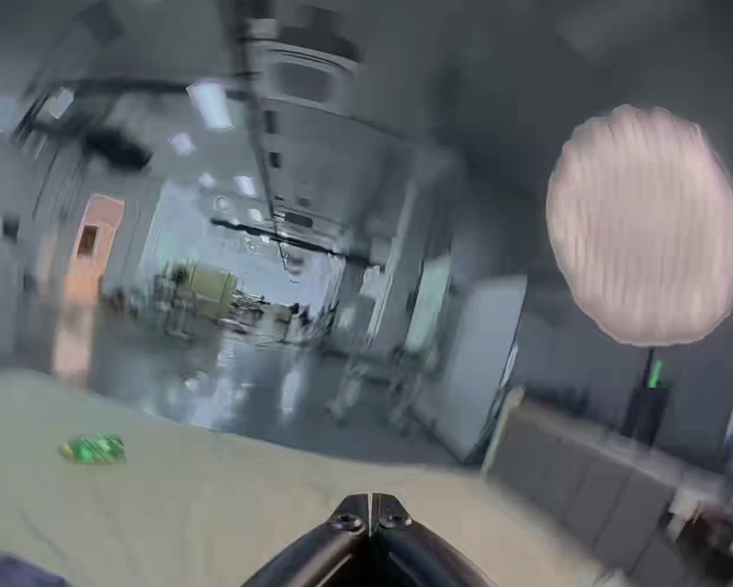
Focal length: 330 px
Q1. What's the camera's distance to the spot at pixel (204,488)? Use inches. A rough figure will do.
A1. I'd estimate 26 in.

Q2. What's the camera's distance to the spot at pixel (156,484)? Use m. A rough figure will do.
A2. Estimated at 0.57 m.

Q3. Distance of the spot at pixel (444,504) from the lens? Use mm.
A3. That's 1036 mm.

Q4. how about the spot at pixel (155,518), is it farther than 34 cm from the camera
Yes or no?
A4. Yes

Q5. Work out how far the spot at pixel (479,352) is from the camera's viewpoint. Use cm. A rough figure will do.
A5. The depth is 340 cm.

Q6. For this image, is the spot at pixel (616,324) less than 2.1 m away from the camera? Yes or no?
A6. Yes

